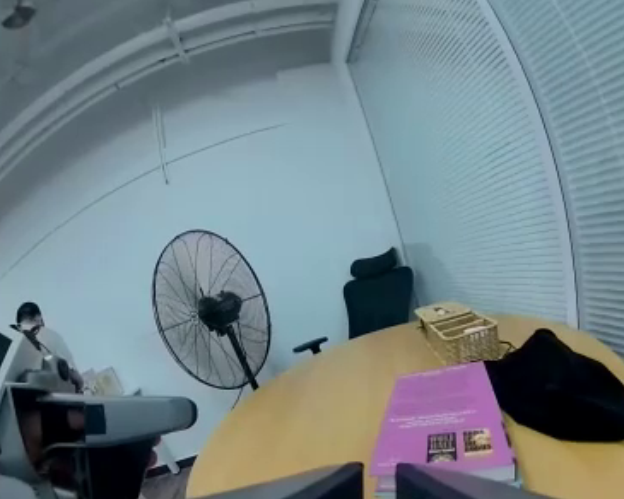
Of the two, the point at (354,419) and the point at (402,369), the farther is the point at (402,369).
The point at (423,440) lies at roughly 0.22m from the camera.
Of the point at (385,243) and the point at (394,183), the one nearer the lens is the point at (394,183).
From the lens, the point at (286,277) is about 1.74m away.
